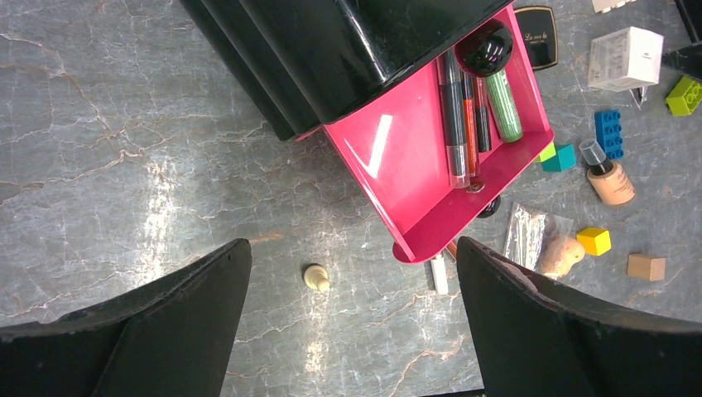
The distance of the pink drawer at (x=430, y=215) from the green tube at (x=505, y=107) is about 11.2 centimeters.
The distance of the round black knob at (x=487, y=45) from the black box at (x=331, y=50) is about 9.1 centimeters.
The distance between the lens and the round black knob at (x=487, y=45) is 18.6 centimeters.
